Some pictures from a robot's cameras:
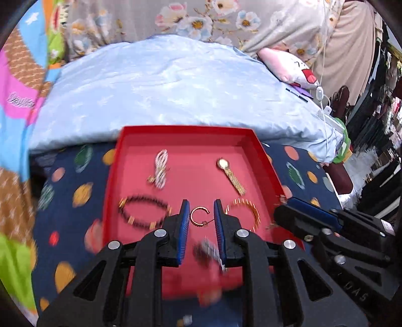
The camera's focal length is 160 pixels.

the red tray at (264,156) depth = 10 inches
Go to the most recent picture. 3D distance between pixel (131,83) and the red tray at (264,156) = 15 inches
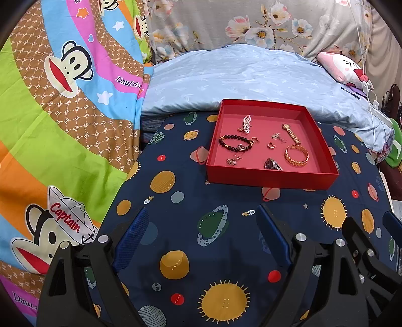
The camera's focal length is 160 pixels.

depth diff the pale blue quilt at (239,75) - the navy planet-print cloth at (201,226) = 13 inches
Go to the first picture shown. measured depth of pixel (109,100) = 11 inches
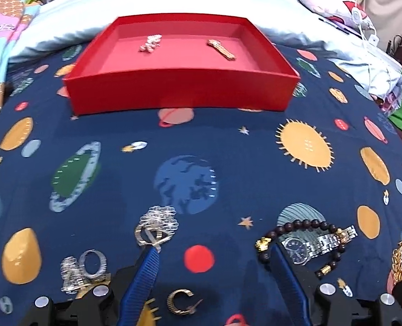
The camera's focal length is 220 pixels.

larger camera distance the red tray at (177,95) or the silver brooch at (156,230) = the red tray
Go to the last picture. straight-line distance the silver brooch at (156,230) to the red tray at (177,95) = 5 inches
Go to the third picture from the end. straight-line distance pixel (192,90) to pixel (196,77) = 4 inches
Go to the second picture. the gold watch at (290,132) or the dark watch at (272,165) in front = the dark watch
